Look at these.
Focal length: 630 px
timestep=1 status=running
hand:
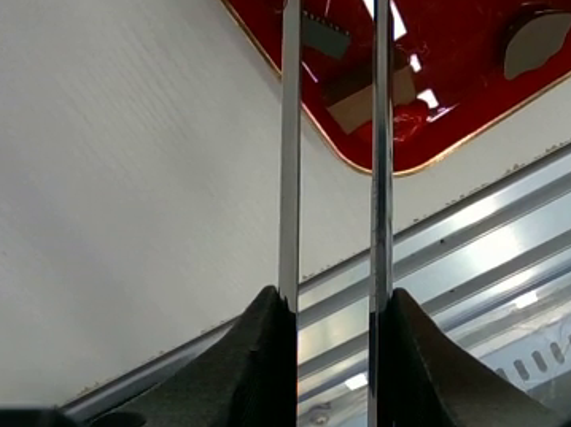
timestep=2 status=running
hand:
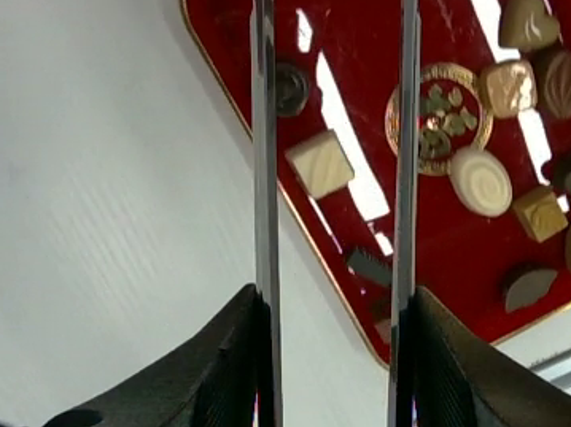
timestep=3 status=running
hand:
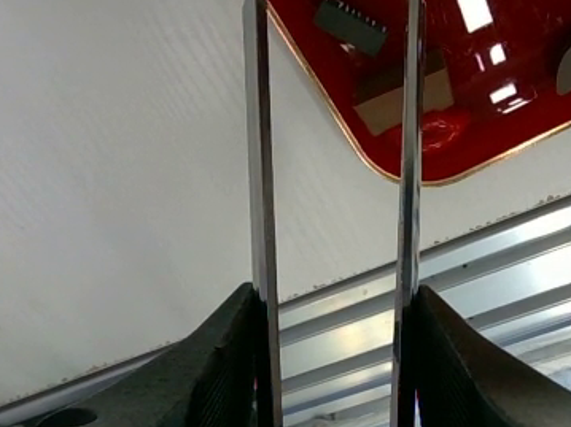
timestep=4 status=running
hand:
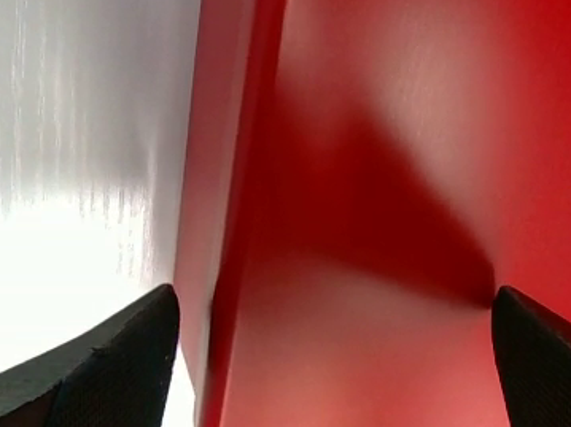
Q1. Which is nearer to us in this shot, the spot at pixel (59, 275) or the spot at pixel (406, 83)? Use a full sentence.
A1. When the spot at pixel (59, 275) and the spot at pixel (406, 83) are compared by distance to the camera, the closer is the spot at pixel (406, 83).

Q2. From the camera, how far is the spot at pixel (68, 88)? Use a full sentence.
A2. The spot at pixel (68, 88) is at a depth of 0.159 metres.

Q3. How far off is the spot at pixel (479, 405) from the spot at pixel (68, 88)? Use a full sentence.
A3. The spot at pixel (68, 88) and the spot at pixel (479, 405) sit about 0.135 metres from each other.

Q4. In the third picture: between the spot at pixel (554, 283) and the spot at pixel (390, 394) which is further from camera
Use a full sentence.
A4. In terms of distance to the camera, between the spot at pixel (554, 283) and the spot at pixel (390, 394) the larger belongs to the spot at pixel (390, 394).

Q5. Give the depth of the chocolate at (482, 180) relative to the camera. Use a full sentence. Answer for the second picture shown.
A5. The camera's distance to the chocolate at (482, 180) comes out to 0.302 metres.

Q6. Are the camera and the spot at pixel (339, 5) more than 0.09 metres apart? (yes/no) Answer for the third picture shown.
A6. yes

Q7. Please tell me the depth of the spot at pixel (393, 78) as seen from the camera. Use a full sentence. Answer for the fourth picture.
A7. The spot at pixel (393, 78) sits 0.117 metres from the camera.

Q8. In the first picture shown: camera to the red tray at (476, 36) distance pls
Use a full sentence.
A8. The distance from the camera to the red tray at (476, 36) is 0.245 metres.

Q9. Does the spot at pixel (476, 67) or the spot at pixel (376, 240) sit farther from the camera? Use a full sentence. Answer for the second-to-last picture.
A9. Between the spot at pixel (476, 67) and the spot at pixel (376, 240), the one lying at greater depth is the spot at pixel (376, 240).

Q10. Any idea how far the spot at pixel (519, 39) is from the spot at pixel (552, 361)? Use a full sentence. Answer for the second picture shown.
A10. The straight-line distance between the spot at pixel (519, 39) and the spot at pixel (552, 361) is 0.186 metres.

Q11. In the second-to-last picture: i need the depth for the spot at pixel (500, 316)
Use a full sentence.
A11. Seen from the camera, the spot at pixel (500, 316) lies at a depth of 0.285 metres.

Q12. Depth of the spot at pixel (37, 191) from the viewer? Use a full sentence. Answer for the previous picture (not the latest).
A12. From the look of it, the spot at pixel (37, 191) is 0.287 metres from the camera.

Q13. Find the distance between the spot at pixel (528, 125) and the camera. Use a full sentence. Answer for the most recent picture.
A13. The camera is separated from the spot at pixel (528, 125) by 0.129 metres.

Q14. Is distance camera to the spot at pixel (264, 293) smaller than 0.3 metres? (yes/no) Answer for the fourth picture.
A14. yes

